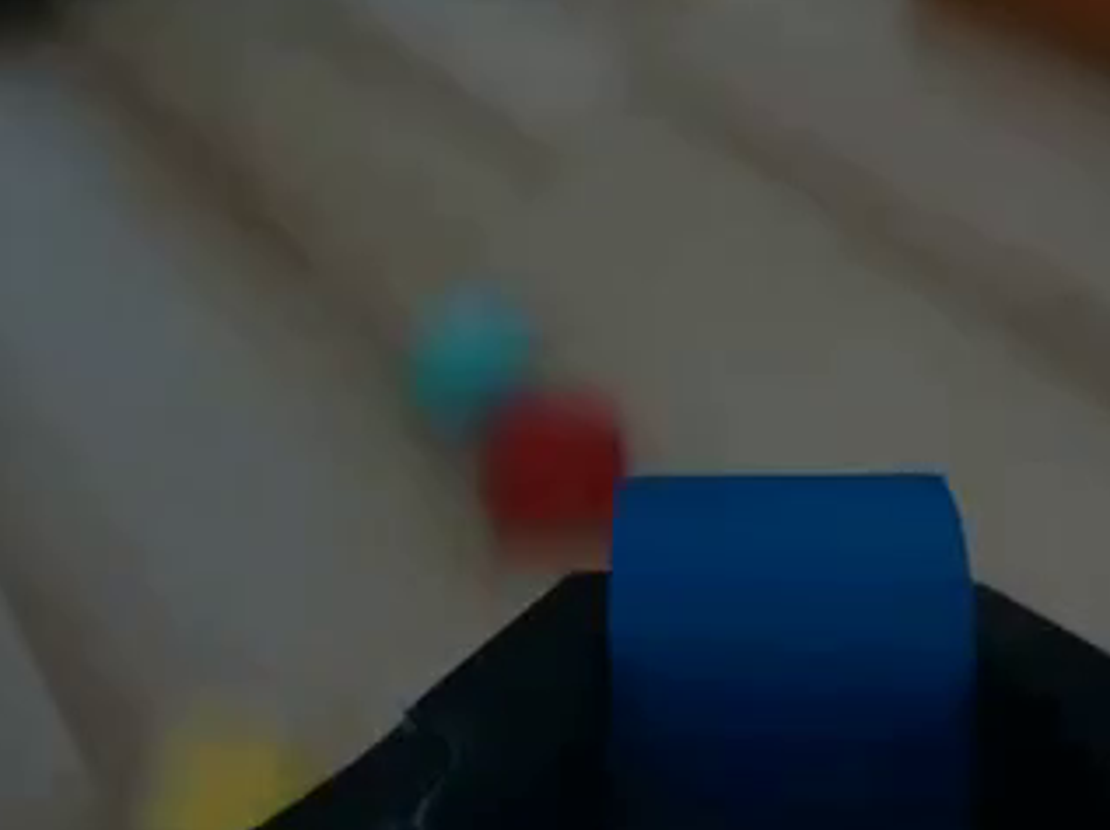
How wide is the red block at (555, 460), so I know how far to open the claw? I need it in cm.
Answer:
3.6 centimeters
